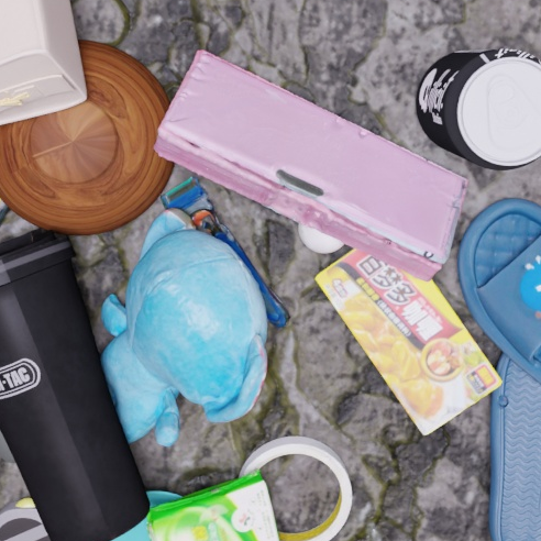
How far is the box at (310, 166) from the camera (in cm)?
75.1
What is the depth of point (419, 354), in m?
0.778
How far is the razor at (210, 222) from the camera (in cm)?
78.9
